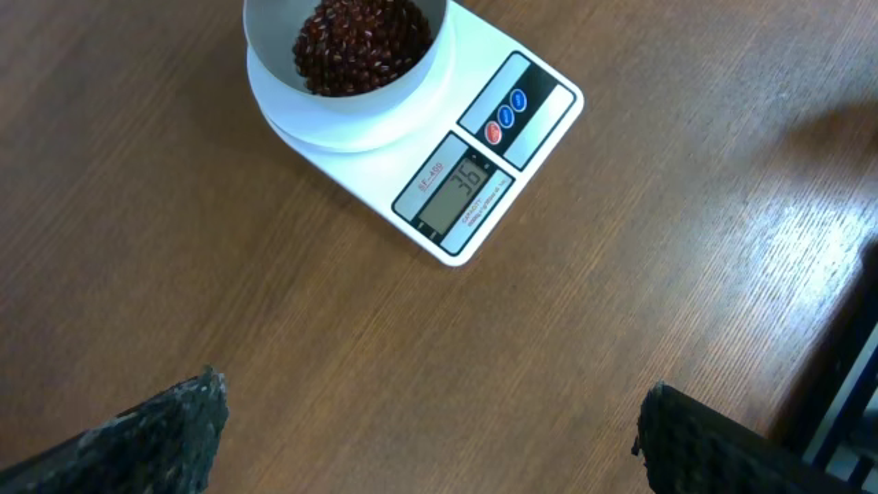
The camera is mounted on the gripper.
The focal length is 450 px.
gripper aim correction toward the blue MODE button near (x=516, y=98) (cm; count right and down as positive) = (+5.3, -3.0)
the blue MODE button near (x=516, y=98) camera distance (cm) = 30.6
axial distance tip to the scale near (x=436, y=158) (cm) = 22.6
